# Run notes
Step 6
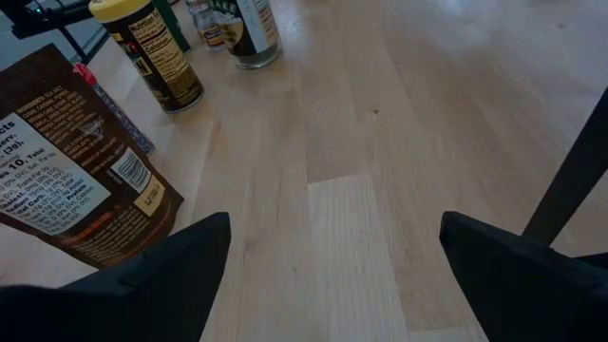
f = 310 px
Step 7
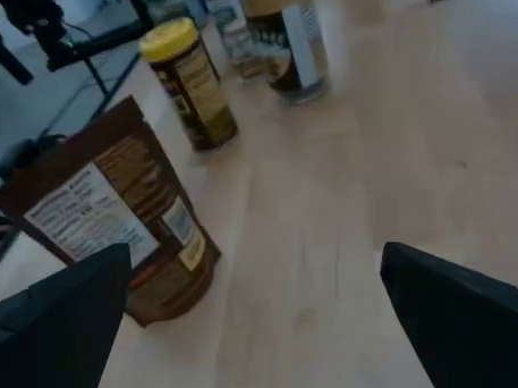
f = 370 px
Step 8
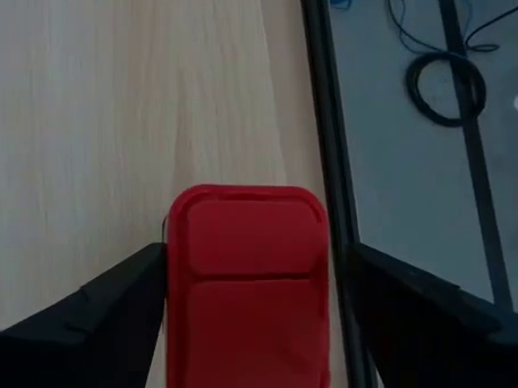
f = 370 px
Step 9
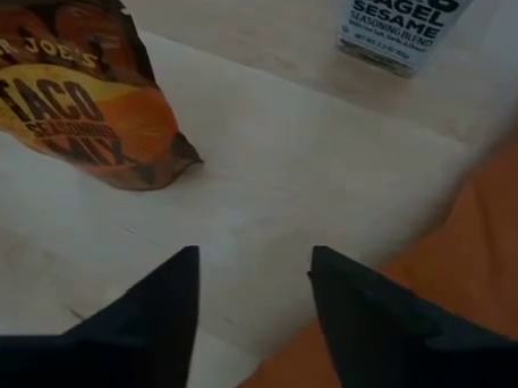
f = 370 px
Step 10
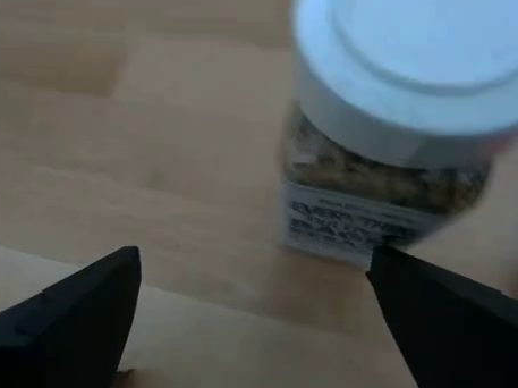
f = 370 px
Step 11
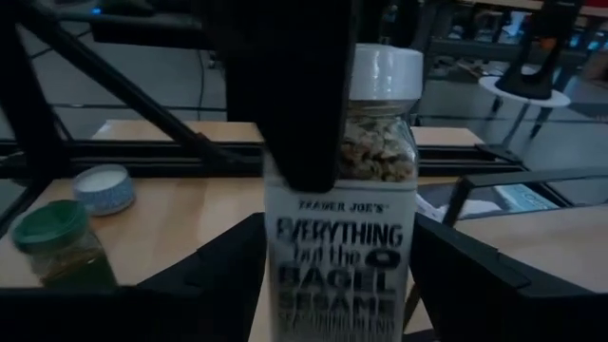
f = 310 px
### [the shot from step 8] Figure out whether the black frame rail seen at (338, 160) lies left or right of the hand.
Right.

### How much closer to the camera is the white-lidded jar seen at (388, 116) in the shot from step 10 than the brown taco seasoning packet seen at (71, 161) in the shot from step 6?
10.1 centimetres.

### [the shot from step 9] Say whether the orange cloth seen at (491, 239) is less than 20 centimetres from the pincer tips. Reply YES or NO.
YES.

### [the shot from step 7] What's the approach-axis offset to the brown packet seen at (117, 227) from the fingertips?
Around 7.5 centimetres.

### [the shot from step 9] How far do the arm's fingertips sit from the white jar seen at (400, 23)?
Around 11.3 centimetres.

